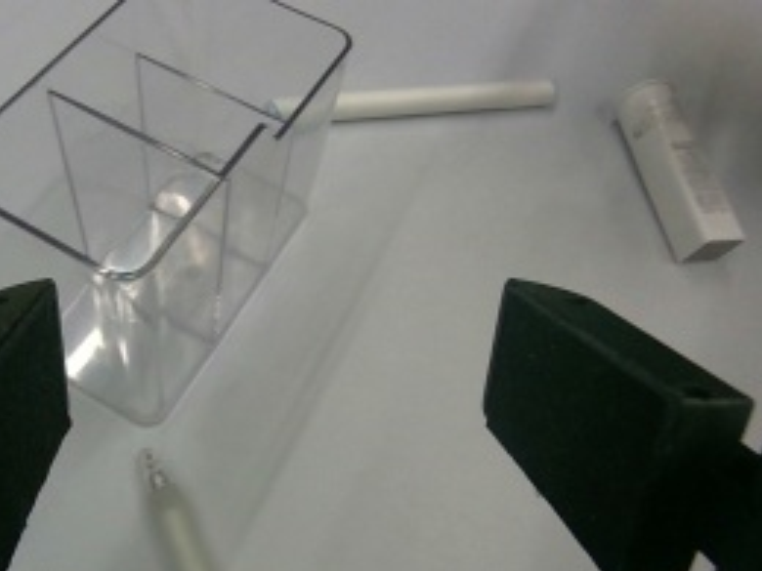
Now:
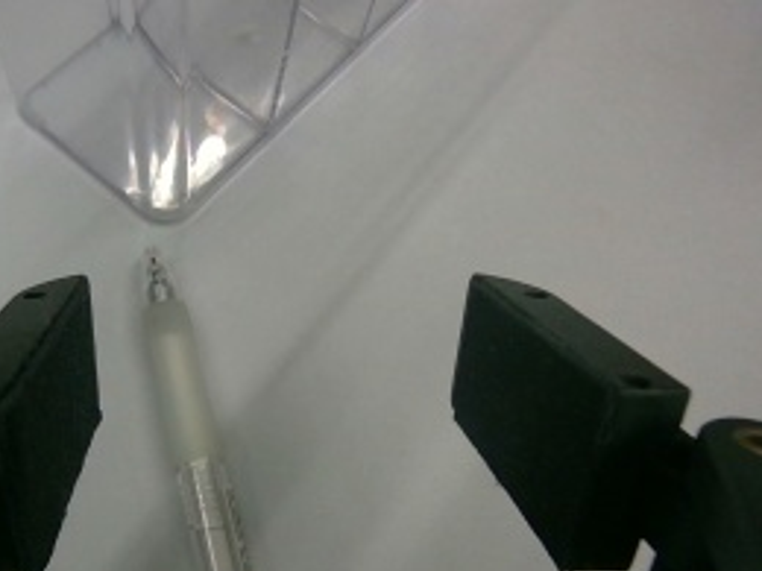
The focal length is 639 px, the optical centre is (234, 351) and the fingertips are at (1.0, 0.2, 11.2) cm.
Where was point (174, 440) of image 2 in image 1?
out of view
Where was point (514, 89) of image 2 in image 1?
[379, 279]
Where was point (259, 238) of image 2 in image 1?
[219, 425]
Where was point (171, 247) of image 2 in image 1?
[159, 443]
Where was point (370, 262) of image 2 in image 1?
[300, 426]
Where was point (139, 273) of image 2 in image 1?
[139, 467]
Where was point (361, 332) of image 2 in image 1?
[303, 479]
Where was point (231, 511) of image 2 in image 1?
out of view
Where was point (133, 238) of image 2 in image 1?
[131, 440]
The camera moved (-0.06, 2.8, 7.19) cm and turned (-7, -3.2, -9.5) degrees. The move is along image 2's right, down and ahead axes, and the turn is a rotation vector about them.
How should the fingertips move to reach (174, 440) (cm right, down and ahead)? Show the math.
In image 1: out of view, so can't triangulate
Estimated depth: about 15.1 cm
Right of the camera = (x - centre x) * depth / focal length = (174 - 234) * 15.1 / 639 = -1.4 cm
Down from the camera = (y - centre y) * depth / focal length = (440 - 351) * 15.1 / 639 = 2.1 cm
From the fingertips = (right, down, depth) - fingertips = (-1.4, 2.1, 15.1) - (1.0, 0.2, 11.2) = (-2.4, 1.9, 3.9) cm
If I closed now, would that point be between the fingertips? no
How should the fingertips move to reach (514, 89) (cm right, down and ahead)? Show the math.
In image 1: (379, 279)
Lens distortion: small
Corrected for the turn = (379, 279) rotated by (7, 3.2, 9.5) degrees = (437, 226)
Shift in y = 226 - 89 = 137 px
Pixels from centre = 226 - 351 = -125 px
Depth = (focal length * move down - pixels from centre * move ahead) / shift = (639 * 2.8 - (-125) * 7.19) / 137 = (1789.2 - (-898.75)) / 137 = 2687.95 / 137 = 19.6 cm
Right of the camera = (x - centre x) * depth / focal length = (514 - 234) * 19.6 / 639 = 8.6 cm
Down from the camera = (y - centre y) * depth / focal length = (89 - 351) * 19.6 / 639 = -8.0 cm
From the fingertips = (right, down, depth) - fingertips = (8.6, -8.0, 19.6) - (1.0, 0.2, 11.2) = (7.6, -8.2, 8.4) cm
If I closed now, would that point be between the fingertips? no
